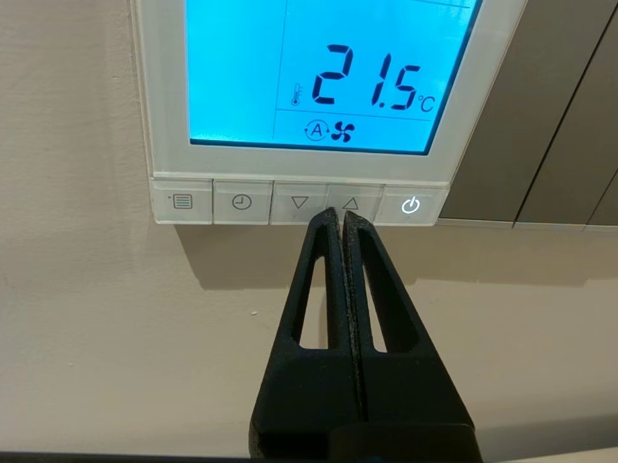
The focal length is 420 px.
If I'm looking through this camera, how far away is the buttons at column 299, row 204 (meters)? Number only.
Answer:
0.123
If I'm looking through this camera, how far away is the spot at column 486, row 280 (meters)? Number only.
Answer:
0.185
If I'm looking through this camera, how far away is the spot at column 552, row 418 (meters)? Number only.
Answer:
0.288
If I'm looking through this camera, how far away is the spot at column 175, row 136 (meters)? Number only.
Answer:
0.105
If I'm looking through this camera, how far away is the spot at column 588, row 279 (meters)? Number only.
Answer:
0.197
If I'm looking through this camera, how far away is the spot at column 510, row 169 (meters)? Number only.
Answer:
0.130
